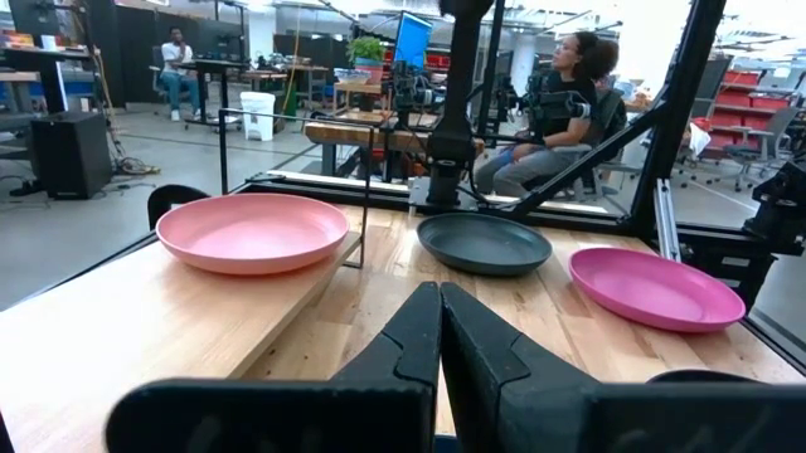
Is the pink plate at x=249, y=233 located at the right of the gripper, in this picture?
No.
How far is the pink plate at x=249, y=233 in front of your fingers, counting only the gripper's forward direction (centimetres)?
~36.6 cm.
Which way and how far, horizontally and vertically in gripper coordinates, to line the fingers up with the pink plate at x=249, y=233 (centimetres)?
Left 20.0 cm; down 11.7 cm.
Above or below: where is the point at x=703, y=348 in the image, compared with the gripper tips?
Below.
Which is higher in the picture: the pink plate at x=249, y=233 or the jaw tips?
The pink plate at x=249, y=233.
